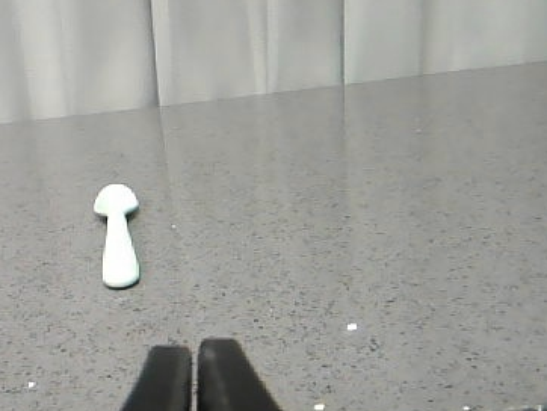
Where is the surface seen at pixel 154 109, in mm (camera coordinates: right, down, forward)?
(-139, -113, 870)

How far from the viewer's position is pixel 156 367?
108 mm

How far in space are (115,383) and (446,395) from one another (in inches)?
5.82

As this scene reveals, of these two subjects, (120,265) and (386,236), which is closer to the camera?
(120,265)

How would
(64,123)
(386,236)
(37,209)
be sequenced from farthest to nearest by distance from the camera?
1. (64,123)
2. (37,209)
3. (386,236)

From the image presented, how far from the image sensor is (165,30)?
861 mm

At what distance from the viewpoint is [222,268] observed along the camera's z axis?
45.9cm

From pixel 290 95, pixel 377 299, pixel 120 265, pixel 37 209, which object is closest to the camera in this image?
pixel 377 299

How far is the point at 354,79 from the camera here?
3.083 ft

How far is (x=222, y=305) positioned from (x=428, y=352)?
11.2cm

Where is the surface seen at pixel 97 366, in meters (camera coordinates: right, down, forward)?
(-0.086, 0.079, 0.361)

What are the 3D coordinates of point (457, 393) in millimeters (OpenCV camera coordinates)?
(78, 81, 335)

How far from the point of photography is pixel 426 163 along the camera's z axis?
63.0 centimetres

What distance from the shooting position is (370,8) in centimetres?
91.1

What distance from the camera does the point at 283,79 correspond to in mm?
919

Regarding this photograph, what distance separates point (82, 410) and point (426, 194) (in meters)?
0.322

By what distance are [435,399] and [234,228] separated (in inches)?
8.66

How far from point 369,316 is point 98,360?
0.141 metres

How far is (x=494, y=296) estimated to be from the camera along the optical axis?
413 mm

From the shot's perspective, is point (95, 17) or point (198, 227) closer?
point (198, 227)

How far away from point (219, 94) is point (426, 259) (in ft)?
1.656

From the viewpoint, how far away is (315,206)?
552 millimetres

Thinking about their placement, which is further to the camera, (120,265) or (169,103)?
(169,103)
